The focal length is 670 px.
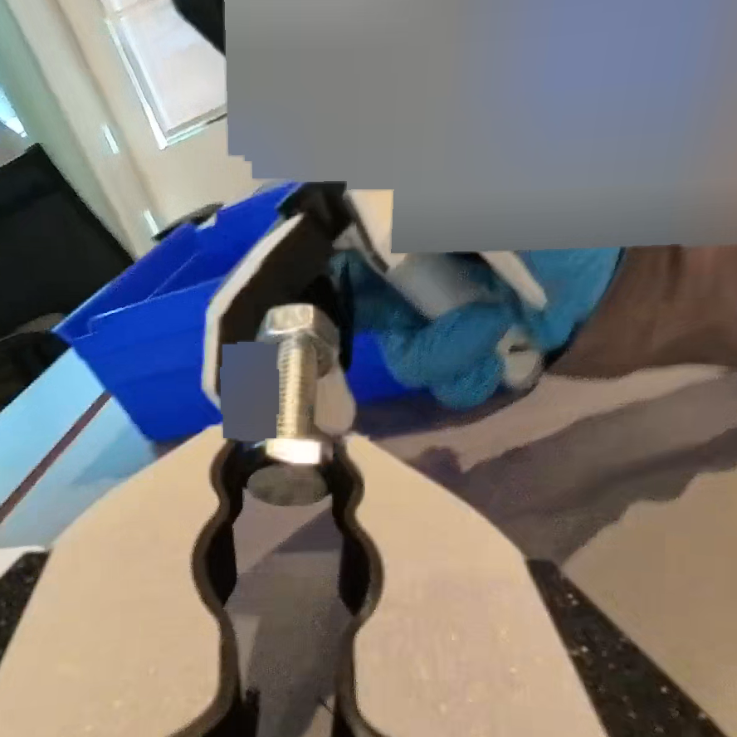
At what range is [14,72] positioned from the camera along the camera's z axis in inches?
159.41

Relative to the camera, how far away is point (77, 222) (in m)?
1.763

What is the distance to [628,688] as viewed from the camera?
7.5 centimetres

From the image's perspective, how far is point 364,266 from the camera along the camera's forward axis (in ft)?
0.869

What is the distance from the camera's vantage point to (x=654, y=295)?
305 mm

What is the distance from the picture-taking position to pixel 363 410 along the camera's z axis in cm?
41.5
